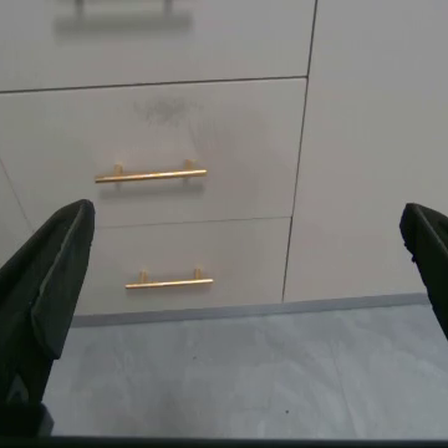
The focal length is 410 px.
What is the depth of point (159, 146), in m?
0.572
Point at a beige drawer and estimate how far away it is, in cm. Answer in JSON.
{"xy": [66, 132], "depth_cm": 54.4}
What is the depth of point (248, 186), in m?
0.635
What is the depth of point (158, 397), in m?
0.737
